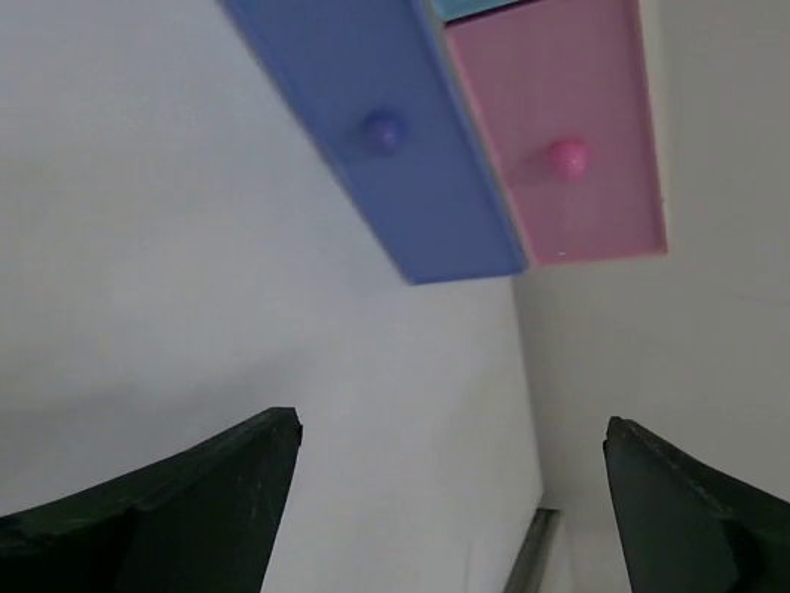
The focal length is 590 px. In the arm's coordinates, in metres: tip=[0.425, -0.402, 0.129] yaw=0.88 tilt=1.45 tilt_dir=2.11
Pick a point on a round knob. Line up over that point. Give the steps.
Round knob: pixel (383, 127)
Spot straight below the gripper: (136, 448)
Gap right in the image ≈ 0.058 m
Gap up in the image ≈ 0.158 m
Image right, in the arm's axes = (cos(yaw), sin(yaw)) = (cos(0.88), sin(0.88)) = (0.637, 0.771)
Image up, in the arm's axes = (-sin(yaw), cos(yaw)) = (-0.771, 0.637)
Move = gap right × image right + gap up × image up = 0.058 × (0.637, 0.771) + 0.158 × (-0.771, 0.637) = (-0.085, 0.145) m
Goal = tip + move = (0.425, -0.402) + (-0.085, 0.145) = (0.340, -0.257) m
Distance to move = √((-0.085)² + 0.145²) = 0.168 m
Lined up before the move (within 0.02 m)? 0.168 ≥ 0.02, so no
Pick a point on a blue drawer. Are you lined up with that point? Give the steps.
Blue drawer: pixel (357, 66)
Spot straight below the gripper: (136, 448)
Gap right in the image ≈ 0.029 m
Gap up in the image ≈ 0.166 m
Image right, in the arm's axes = (cos(yaw), sin(yaw)) = (cos(0.88), sin(0.88)) = (0.637, 0.771)
Image up, in the arm's axes = (-sin(yaw), cos(yaw)) = (-0.771, 0.637)
Move = gap right × image right + gap up × image up = 0.029 × (0.637, 0.771) + 0.166 × (-0.771, 0.637) = (-0.110, 0.128) m
Goal = tip + move = (0.425, -0.402) + (-0.110, 0.128) = (0.315, -0.274) m
Distance to move = √((-0.110)² + 0.128²) = 0.169 m
Lined up (within 0.02 m)? 0.169 ≥ 0.02, so no
